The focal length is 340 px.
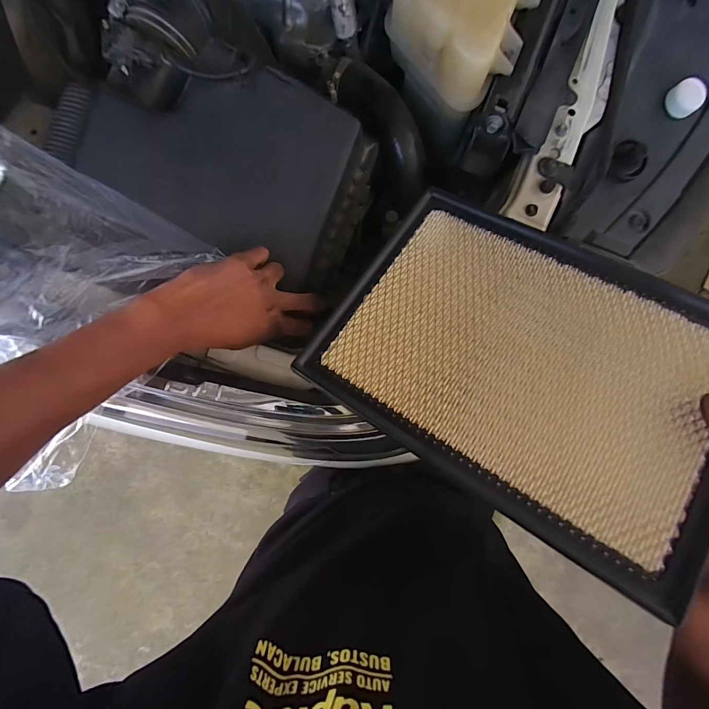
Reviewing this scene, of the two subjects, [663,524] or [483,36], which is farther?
[483,36]

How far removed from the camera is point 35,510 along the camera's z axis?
1404 mm

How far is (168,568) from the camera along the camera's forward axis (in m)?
1.38

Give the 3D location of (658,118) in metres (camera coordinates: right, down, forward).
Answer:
(0.402, -0.310, 0.459)

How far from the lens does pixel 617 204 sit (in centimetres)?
44.5

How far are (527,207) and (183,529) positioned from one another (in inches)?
63.89

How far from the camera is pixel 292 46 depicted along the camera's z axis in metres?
0.58

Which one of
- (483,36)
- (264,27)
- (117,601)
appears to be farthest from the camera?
(117,601)

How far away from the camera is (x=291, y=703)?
0.622 feet

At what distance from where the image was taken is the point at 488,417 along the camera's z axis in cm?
27.5

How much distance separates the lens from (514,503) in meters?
0.25

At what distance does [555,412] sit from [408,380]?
0.12 m

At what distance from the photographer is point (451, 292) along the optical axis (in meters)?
0.32

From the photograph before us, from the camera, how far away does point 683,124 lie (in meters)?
0.45

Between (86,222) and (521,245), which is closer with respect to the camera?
(86,222)

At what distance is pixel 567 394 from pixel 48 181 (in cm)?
39.9

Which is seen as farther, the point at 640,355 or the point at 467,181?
the point at 467,181

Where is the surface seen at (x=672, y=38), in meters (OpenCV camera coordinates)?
(0.422, -0.417, 0.464)

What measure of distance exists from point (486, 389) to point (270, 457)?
328 millimetres

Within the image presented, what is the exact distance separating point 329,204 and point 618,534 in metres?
0.40

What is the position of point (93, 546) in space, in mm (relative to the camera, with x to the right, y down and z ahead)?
(-1055, 781, 1362)

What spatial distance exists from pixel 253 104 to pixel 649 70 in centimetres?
51.0

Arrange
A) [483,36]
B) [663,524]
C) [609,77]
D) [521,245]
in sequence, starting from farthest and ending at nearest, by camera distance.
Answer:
[609,77]
[483,36]
[521,245]
[663,524]
